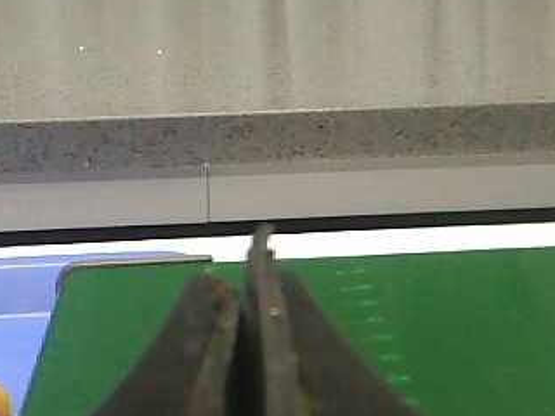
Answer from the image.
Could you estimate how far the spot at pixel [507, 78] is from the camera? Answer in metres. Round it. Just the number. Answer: 0.66
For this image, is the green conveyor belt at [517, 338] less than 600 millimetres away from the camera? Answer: yes
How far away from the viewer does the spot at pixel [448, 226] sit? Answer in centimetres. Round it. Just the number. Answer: 65
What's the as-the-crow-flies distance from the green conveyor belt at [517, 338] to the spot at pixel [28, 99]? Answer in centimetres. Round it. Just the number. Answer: 41
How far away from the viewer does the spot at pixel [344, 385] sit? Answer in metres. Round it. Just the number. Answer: 0.09
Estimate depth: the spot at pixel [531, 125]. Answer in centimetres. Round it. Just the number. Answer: 61
